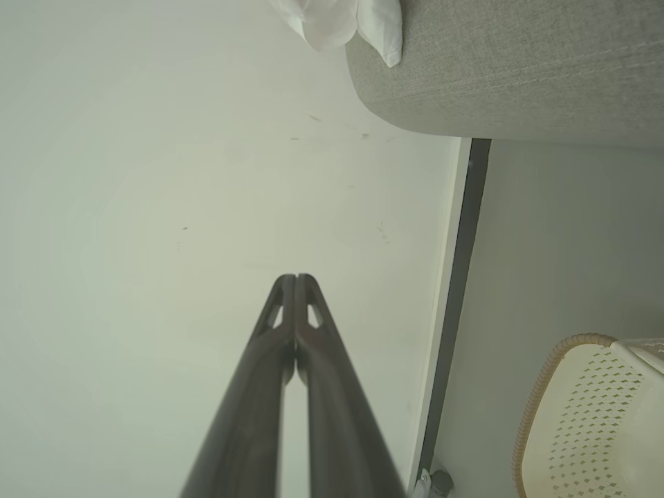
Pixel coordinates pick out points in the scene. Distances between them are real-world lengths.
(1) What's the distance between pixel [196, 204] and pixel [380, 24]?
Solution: 46.7 cm
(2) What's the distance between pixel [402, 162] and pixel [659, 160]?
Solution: 36.3 cm
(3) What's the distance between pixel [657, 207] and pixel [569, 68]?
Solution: 37.4 cm
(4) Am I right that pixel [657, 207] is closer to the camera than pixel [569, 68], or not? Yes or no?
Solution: no
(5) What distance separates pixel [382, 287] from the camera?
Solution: 75.1 cm
